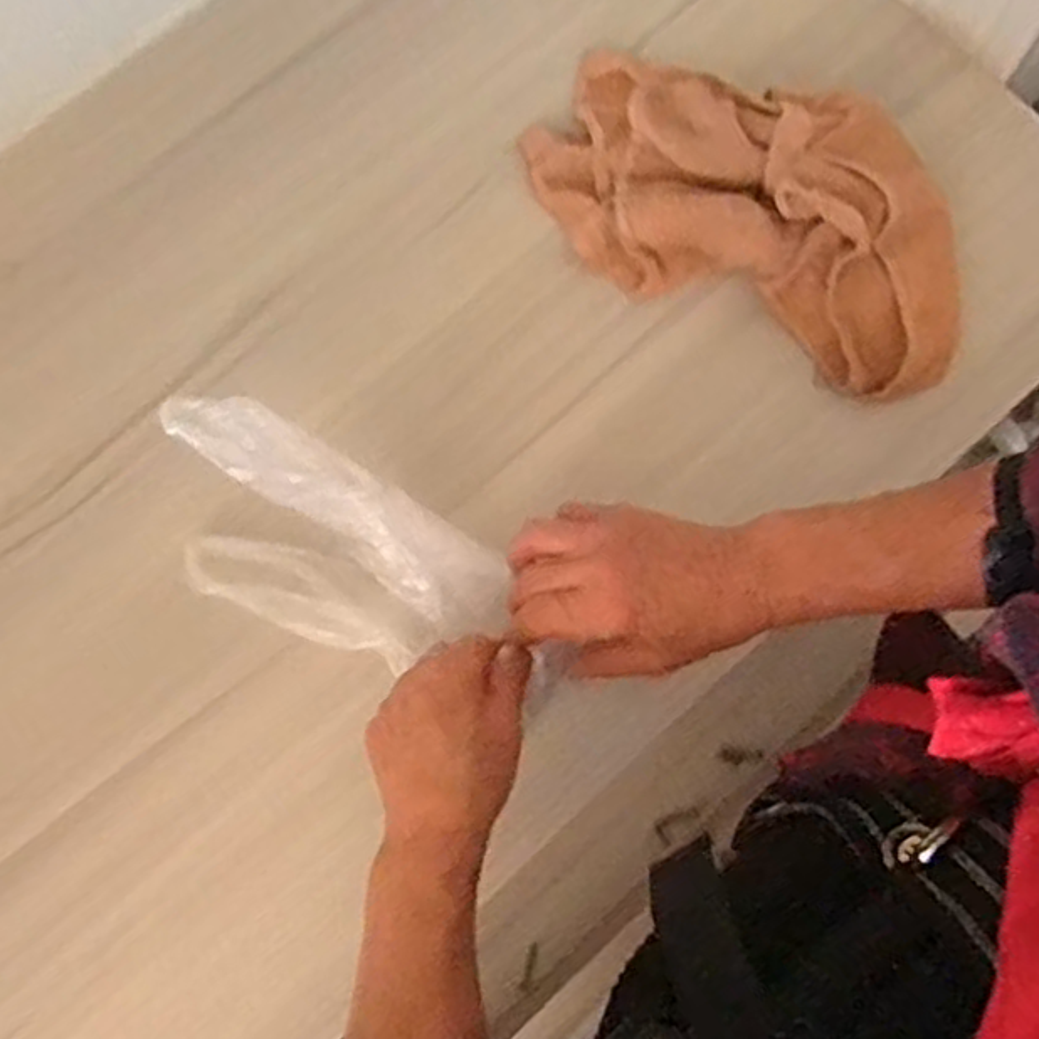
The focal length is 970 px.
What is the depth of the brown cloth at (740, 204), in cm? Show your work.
Edge pixels: (521, 136), (959, 344)
Physical size ≈ 28.8 cm
Apparent size = √((959 - 521)² + (344 - 136)²) = 485 px
Distance from the camera = focal length · physical size / apparent size = 970 · 28.8 / 485 = 57.6 cm
